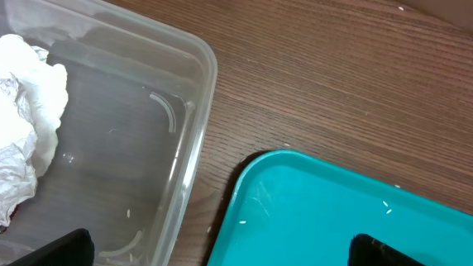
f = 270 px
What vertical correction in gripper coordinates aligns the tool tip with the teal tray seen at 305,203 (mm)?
90 mm down.

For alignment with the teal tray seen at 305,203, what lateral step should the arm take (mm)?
81 mm to the right.

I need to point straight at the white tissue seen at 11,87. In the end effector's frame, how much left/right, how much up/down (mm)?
146 mm to the left; 30 mm up.

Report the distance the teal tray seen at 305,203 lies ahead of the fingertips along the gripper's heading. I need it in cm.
Around 14.1 cm.

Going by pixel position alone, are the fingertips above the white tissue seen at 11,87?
Nope.

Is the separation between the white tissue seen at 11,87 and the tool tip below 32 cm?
Yep.

